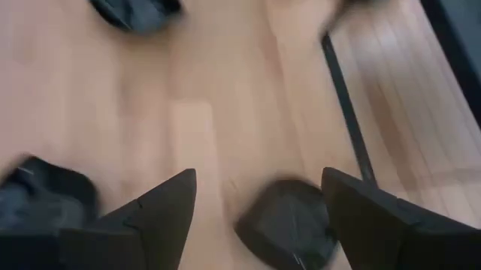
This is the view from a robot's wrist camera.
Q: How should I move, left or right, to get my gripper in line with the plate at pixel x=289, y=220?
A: right
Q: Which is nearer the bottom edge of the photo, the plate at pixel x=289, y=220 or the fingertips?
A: the plate at pixel x=289, y=220
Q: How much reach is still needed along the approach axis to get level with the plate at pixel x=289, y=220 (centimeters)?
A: approximately 8.2 centimeters
